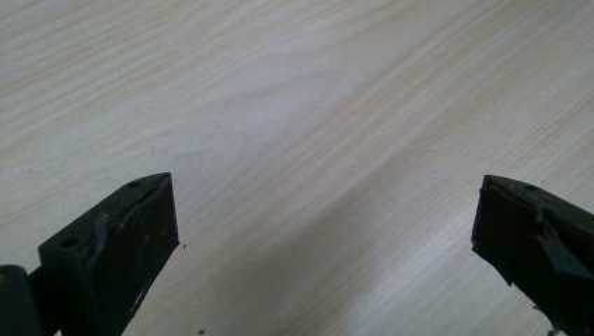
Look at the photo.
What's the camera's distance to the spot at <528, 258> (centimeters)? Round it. It's 7 centimeters away.
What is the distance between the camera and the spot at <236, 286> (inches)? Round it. Maybe 5 inches.
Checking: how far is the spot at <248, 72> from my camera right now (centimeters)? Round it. It's about 15 centimeters away.
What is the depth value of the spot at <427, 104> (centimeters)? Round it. 16 centimeters from the camera.
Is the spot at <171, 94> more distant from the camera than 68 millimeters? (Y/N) Y.
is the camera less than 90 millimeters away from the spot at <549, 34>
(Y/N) N.
